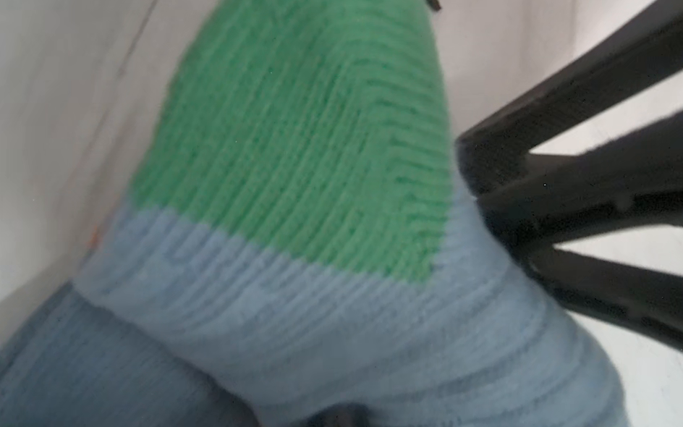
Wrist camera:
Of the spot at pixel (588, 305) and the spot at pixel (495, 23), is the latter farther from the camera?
yes
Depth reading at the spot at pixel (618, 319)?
about 9.3 cm
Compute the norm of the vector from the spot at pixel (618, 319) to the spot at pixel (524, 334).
about 2.4 cm
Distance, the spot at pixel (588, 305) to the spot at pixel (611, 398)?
about 1.6 cm
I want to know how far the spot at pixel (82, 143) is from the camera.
about 9.5 cm
